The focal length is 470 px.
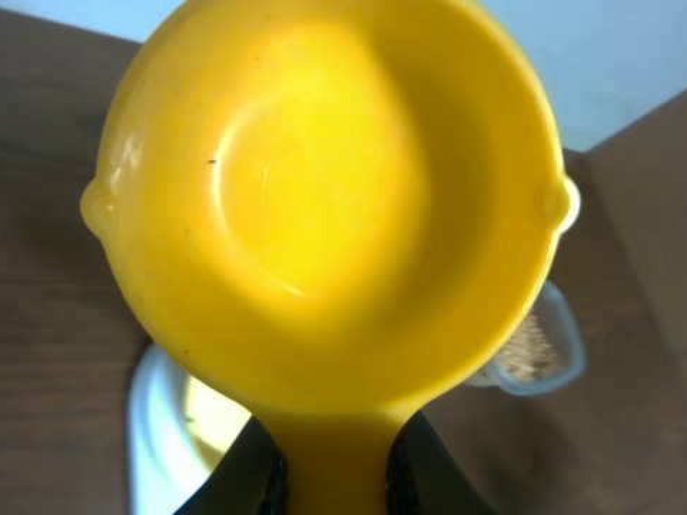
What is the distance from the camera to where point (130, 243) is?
7.4 centimetres

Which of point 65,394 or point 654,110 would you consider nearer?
point 65,394

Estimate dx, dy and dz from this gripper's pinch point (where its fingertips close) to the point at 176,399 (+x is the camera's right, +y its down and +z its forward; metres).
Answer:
(-0.106, 0.057, 0.201)

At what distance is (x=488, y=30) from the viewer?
8.0cm

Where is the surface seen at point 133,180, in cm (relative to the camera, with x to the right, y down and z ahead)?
(-3.4, -1.2, 7.5)

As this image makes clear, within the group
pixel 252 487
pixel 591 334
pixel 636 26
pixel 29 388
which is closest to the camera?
pixel 252 487

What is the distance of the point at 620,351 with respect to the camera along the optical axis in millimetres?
725

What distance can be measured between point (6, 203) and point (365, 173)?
333mm

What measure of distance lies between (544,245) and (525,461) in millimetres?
511

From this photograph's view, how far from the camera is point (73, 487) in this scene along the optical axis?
0.920 ft

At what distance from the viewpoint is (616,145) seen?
2.880ft

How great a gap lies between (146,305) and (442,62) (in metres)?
0.064

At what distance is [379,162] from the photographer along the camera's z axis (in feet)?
0.288

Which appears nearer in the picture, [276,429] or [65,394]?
[276,429]

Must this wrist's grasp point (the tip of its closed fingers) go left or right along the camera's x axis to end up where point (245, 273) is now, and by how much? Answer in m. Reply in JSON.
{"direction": "left", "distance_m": 0.017}

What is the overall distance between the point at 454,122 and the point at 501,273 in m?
0.029

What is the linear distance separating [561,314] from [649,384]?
0.344m

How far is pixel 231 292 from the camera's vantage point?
83mm

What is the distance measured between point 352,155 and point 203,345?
4.3cm

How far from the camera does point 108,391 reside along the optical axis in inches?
12.23

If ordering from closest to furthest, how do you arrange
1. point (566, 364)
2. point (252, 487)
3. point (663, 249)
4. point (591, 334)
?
point (252, 487), point (566, 364), point (591, 334), point (663, 249)

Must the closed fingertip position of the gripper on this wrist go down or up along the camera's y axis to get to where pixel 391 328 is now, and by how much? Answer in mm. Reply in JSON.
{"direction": "up", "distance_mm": 21}

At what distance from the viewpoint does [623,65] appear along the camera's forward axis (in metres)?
0.678

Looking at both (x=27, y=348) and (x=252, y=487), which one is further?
(x=27, y=348)

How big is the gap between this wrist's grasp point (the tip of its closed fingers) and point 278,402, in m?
0.029

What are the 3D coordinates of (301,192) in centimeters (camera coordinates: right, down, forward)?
(-0.8, -1.2, 8.7)

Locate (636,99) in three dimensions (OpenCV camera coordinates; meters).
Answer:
(0.496, -0.268, 0.781)
